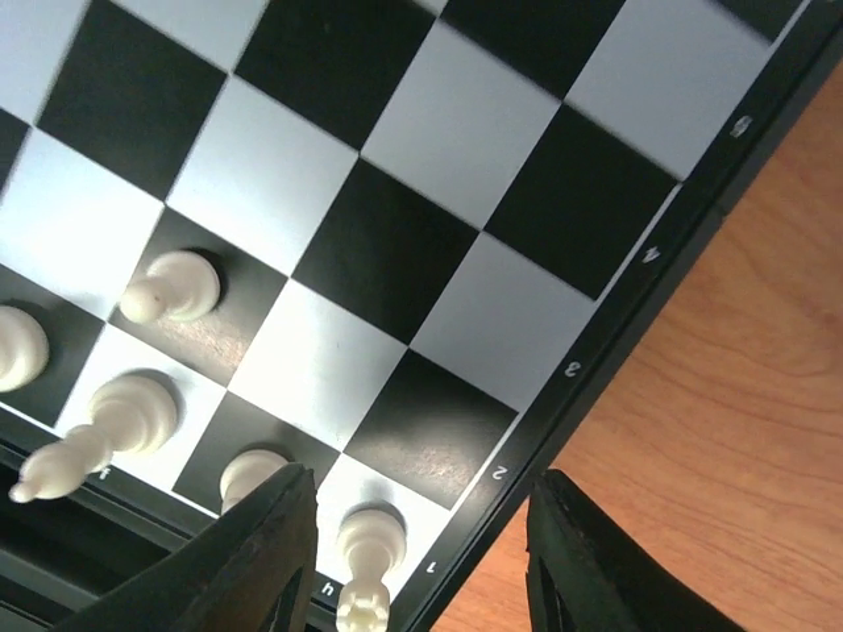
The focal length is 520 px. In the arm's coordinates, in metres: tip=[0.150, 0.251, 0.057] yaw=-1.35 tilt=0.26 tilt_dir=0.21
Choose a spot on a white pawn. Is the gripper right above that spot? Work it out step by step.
White pawn: pixel (133, 414)
Going straight down, the gripper lands at: (428, 430)
Offset right in the picture ≈ -0.066 m
Offset up in the picture ≈ 0.009 m
Picture right, in the arm's axes = (cos(yaw), sin(yaw)) = (cos(-1.35), sin(-1.35)) = (0.219, -0.976)
Picture up, in the arm's axes = (-sin(yaw), cos(yaw)) = (0.976, 0.219)
Move = offset right × picture right + offset up × picture up = -0.066 × (0.219, -0.976) + 0.009 × (0.976, 0.219) = (-0.006, 0.066) m
Target = tip + move = (0.150, 0.251) + (-0.006, 0.066) = (0.144, 0.317) m
Distance to move = √((-0.006)² + 0.066²) = 0.066 m
Lined up (within 0.02 m)? 0.066 ≥ 0.02, so no
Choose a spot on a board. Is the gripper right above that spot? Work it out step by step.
Board: pixel (435, 198)
Going straight down, the gripper lands at: (428, 430)
Offset right in the picture ≈ 0.001 m
Offset up in the picture ≈ 0.055 m
Picture right, in the arm's axes = (cos(yaw), sin(yaw)) = (cos(-1.35), sin(-1.35)) = (0.219, -0.976)
Picture up, in the arm's axes = (-sin(yaw), cos(yaw)) = (0.976, 0.219)
Move = offset right × picture right + offset up × picture up = 0.001 × (0.219, -0.976) + 0.055 × (0.976, 0.219) = (0.054, 0.011) m
Target = tip + move = (0.150, 0.251) + (0.054, 0.011) = (0.204, 0.262) m
Distance to move = √(0.054² + 0.011²) = 0.055 m
Lined up (within 0.02 m)? 0.055 ≥ 0.02, so no
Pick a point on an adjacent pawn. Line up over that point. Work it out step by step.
Adjacent pawn: pixel (24, 349)
Going straight down, the gripper lands at: (428, 430)
Offset right in the picture ≈ -0.090 m
Offset up in the picture ≈ 0.022 m
Picture right, in the arm's axes = (cos(yaw), sin(yaw)) = (cos(-1.35), sin(-1.35)) = (0.219, -0.976)
Picture up, in the arm's axes = (-sin(yaw), cos(yaw)) = (0.976, 0.219)
Move = offset right × picture right + offset up × picture up = -0.090 × (0.219, -0.976) + 0.022 × (0.976, 0.219) = (0.002, 0.093) m
Target = tip + move = (0.150, 0.251) + (0.002, 0.093) = (0.152, 0.344) m
Distance to move = √(0.002² + 0.093²) = 0.093 m
Already lined up (within 0.02 m)? 0.093 ≥ 0.02, so no
